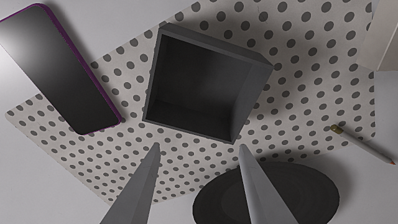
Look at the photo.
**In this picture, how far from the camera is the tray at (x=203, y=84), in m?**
About 0.222 m from the camera.

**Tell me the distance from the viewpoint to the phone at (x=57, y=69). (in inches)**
The depth is 8.3 in.

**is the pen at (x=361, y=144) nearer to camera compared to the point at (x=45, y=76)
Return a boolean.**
False

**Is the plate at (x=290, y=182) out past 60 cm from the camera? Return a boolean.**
False

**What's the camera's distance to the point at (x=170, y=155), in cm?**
28.6 cm, roughly.

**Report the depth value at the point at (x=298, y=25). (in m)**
Approximately 0.189 m.

